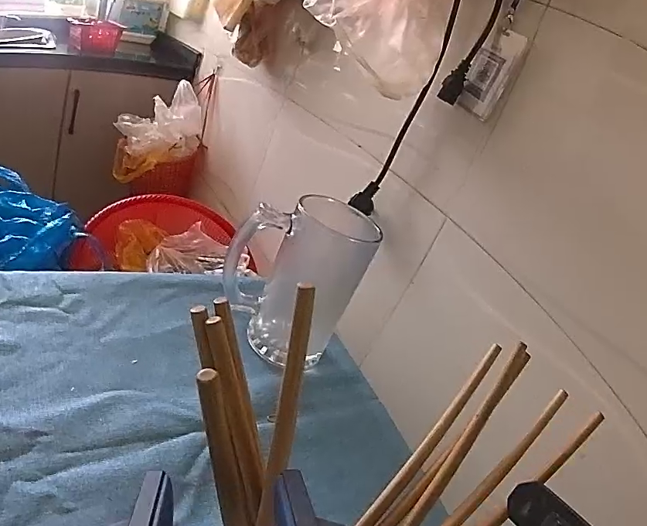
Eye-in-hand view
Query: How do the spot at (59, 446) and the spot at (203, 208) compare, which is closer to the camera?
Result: The spot at (59, 446)
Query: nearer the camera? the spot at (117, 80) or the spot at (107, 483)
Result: The spot at (107, 483)
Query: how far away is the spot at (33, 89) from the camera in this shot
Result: 39.9 in
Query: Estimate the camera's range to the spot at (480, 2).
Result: 20.0 in
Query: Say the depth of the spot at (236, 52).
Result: 34.9 in
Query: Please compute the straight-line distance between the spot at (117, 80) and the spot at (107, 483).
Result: 45.4 in
